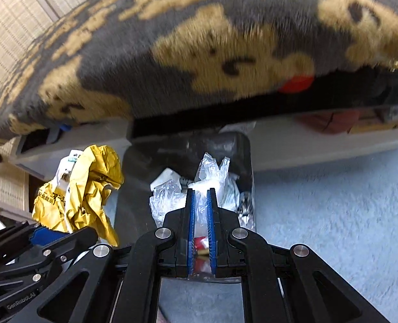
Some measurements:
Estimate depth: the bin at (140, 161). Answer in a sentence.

The depth of the bin at (140, 161) is 31.5 centimetres.

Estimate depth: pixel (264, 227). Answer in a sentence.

The depth of pixel (264, 227) is 42.3 centimetres.

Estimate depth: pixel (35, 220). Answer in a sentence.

The depth of pixel (35, 220) is 13.7 centimetres.

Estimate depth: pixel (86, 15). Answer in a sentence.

The depth of pixel (86, 15) is 27.1 centimetres.

